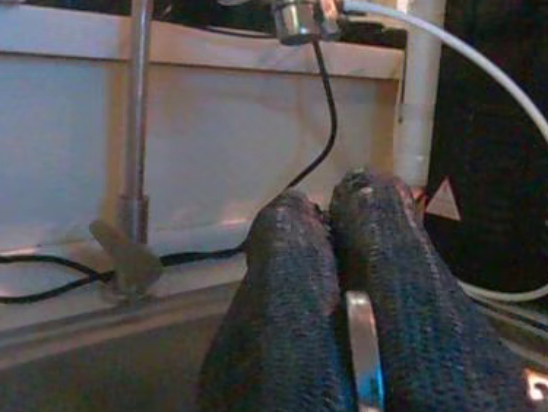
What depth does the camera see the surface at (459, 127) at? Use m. Approx. 0.598 m.
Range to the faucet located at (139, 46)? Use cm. Approx. 47.0 cm.
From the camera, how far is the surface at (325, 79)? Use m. Approx. 0.603 m.
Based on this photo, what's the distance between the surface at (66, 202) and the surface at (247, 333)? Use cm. Approx. 48.1 cm.
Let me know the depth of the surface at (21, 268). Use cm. Approx. 49.5 cm.
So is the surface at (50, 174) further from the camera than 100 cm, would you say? No.
